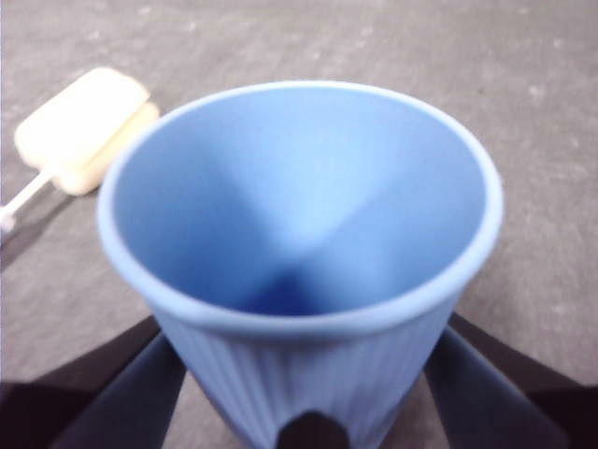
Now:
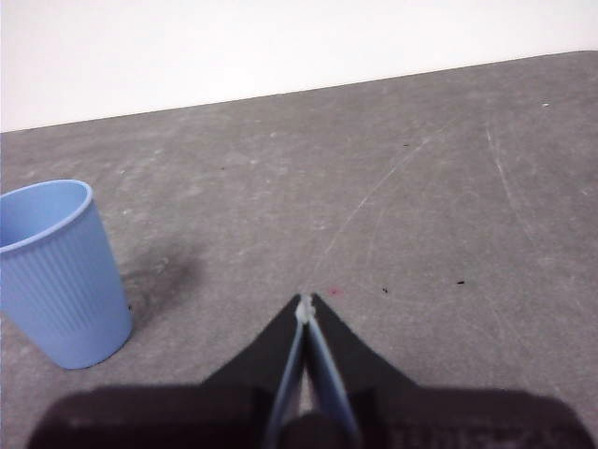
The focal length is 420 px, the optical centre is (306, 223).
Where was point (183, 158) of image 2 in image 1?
[409, 54]
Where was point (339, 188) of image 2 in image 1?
out of view
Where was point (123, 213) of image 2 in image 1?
hidden
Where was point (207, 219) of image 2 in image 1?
hidden
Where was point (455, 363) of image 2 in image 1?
out of view
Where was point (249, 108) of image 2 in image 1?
out of view
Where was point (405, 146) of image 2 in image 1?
out of view
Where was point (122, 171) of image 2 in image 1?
[317, 55]
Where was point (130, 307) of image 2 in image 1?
hidden
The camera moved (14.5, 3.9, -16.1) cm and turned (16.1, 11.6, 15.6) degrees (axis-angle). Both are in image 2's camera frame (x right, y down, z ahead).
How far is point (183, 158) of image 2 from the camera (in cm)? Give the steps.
Match in image 1: (409, 54)
Lens distortion: small
With the camera's turn undone = (409, 54) rotated by (-16.1, -11.6, -15.6) degrees = (289, 173)
Shift in x = 289 - 183 = 106 px
Pixels from centre = 289 - 306 = -17 px
Depth = (focal length · move right - pixels from centre · move ahead) / shift = (420 · 14.5 - (-17) · (-16.1)) / 106 = (6090 - 273.7) / 106 = 5816.3 / 106 = 54.9 cm
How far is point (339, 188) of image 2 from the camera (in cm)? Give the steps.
Match in image 1: out of view, so can't triangulate
Depth by eye ≈ 42.7 cm
